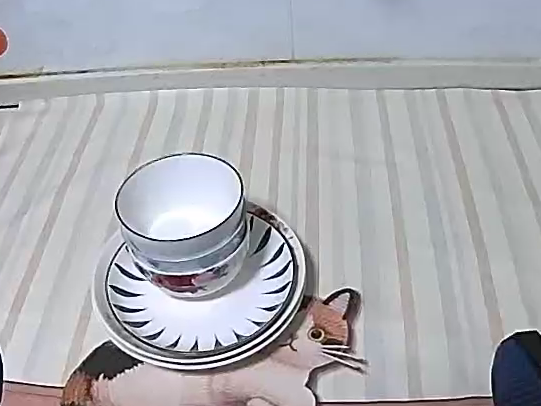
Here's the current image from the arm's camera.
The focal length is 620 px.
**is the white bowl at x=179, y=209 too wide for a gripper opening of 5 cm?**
yes

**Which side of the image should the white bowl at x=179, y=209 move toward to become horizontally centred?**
right

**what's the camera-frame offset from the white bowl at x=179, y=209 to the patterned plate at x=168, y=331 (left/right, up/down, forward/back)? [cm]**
0.7 to the left, 10.8 down, 4.2 back

